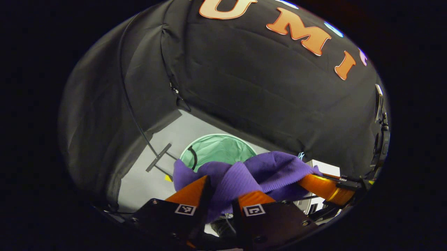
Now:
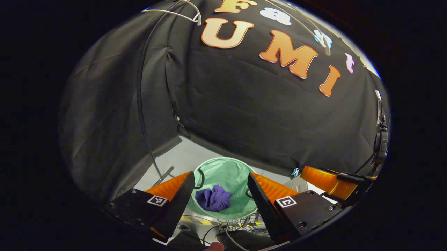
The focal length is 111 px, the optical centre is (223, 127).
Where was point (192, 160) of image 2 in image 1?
[191, 136]
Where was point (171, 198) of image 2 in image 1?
on the gripper
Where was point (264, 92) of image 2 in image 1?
[273, 64]
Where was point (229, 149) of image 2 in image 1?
[232, 125]
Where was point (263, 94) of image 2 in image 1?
[271, 66]
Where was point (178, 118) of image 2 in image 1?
[177, 91]
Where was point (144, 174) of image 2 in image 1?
[141, 154]
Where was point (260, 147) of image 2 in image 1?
[265, 126]
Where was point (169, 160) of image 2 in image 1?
[167, 136]
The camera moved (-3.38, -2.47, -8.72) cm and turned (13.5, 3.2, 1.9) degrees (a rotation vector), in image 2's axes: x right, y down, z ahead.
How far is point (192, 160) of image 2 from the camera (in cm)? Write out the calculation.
In image 1: (191, 136)
Lens distortion: too large to triangulate
Depth ≈ 100.2 cm
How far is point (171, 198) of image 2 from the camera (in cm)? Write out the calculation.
In image 1: it moves with the camera, so can't triangulate
Depth ≈ 7.9 cm
